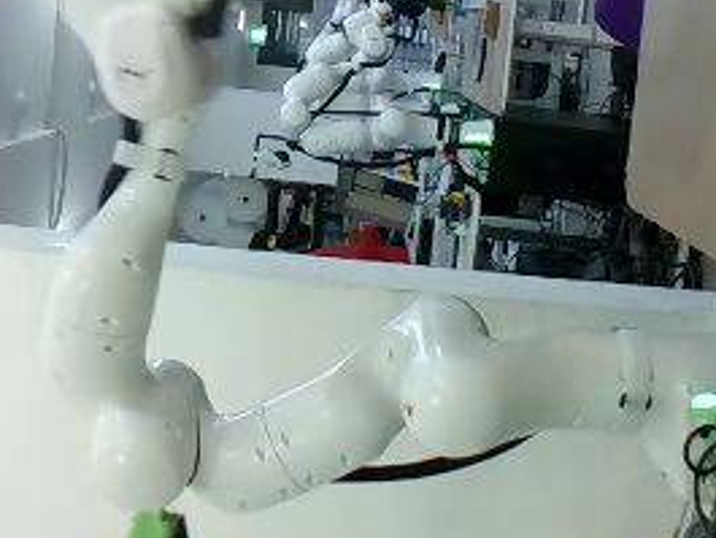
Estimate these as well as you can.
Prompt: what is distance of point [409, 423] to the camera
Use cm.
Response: Point [409, 423] sits about 94.2 cm away.

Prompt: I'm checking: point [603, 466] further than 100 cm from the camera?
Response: yes

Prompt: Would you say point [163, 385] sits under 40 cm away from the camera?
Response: no

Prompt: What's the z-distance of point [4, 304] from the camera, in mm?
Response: The camera is 1979 mm from point [4, 304].

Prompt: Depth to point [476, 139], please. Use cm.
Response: Roughly 312.8 cm from the viewpoint.

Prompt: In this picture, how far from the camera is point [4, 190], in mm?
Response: It's 3634 mm away.

